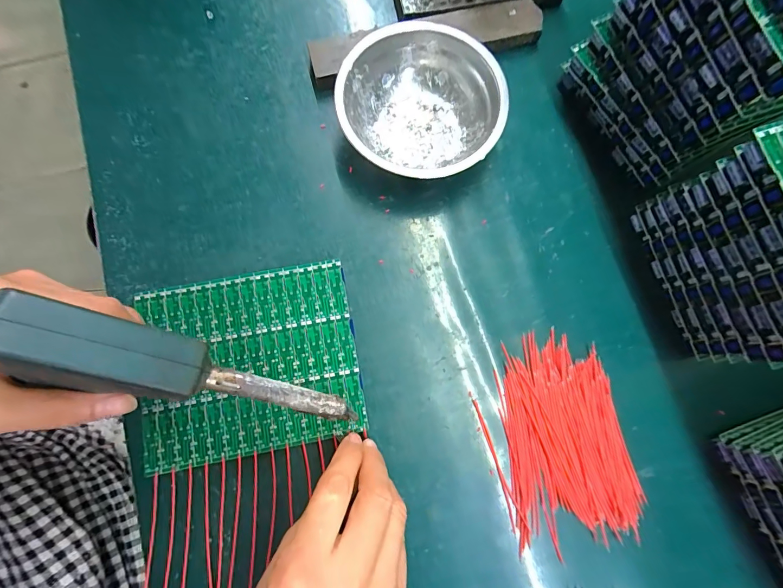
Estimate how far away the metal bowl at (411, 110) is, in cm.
29.3
